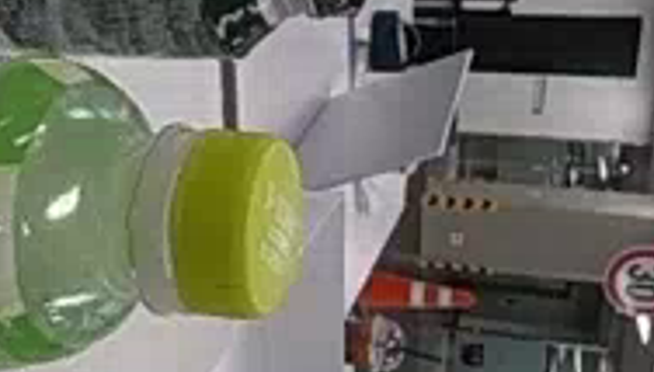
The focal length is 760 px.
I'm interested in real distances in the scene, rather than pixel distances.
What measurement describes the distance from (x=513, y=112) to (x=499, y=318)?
2766 mm

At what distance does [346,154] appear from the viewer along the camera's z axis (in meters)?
0.931

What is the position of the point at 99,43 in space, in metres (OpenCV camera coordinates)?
(-0.082, -0.051, 0.269)

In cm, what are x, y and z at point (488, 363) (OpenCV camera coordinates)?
(215.8, 238.5, 1011.9)

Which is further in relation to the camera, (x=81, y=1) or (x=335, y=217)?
(x=335, y=217)

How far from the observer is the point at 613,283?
4.584 meters

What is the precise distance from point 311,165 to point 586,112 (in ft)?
29.755

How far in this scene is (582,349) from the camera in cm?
988.5

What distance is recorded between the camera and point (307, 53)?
107.9cm

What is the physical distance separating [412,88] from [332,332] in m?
0.641

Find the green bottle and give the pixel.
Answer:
(78, 217)

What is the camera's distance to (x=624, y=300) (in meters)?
4.610

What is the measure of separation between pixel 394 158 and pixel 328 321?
1.322 feet

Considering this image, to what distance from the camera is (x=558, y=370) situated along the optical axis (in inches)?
390.90

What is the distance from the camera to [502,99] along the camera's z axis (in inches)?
377.03

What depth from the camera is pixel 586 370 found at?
9865 mm

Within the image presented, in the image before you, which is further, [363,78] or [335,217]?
[363,78]

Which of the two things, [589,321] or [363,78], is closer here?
[363,78]
